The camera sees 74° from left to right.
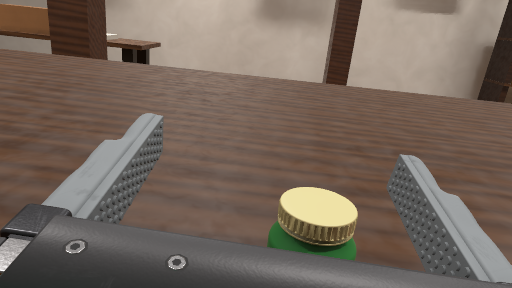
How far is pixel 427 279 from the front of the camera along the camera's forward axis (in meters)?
0.08

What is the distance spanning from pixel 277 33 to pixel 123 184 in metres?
5.24

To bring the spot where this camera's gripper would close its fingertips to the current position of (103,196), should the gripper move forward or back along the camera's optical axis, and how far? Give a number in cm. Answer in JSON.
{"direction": "back", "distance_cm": 6.0}

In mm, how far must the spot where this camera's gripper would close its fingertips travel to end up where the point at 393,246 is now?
264

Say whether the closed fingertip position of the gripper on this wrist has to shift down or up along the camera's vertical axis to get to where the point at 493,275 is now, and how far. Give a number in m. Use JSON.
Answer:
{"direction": "down", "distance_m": 0.033}

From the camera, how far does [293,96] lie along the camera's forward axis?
1.09m

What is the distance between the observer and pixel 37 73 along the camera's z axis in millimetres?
1032

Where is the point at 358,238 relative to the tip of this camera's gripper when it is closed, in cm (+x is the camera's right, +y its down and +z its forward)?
(10.1, 9.9, 20.8)

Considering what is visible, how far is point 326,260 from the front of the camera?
0.08 m

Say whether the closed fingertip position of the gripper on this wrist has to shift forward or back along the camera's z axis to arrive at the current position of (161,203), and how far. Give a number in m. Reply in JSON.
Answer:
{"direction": "forward", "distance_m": 0.235}

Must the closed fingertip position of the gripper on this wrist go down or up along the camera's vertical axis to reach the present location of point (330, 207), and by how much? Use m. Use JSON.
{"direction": "down", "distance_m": 0.041}

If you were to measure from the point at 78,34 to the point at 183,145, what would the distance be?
6.890 feet

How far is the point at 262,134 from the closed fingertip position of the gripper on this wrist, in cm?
52.3

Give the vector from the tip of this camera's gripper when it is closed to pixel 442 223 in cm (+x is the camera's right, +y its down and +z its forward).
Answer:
(5.4, 2.3, -4.6)

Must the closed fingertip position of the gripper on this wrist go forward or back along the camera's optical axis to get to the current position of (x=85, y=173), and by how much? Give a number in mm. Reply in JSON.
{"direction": "back", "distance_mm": 53}

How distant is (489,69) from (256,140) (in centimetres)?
526.3

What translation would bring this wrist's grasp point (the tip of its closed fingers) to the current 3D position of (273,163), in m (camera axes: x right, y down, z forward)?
(0.017, 0.027, 0.385)

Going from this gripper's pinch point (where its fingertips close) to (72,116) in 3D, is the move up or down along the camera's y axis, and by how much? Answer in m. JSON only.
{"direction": "up", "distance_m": 0.058}

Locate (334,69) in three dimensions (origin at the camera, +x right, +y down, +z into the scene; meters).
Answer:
(0.966, -0.916, 4.212)

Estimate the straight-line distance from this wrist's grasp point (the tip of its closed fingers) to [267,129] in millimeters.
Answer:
560
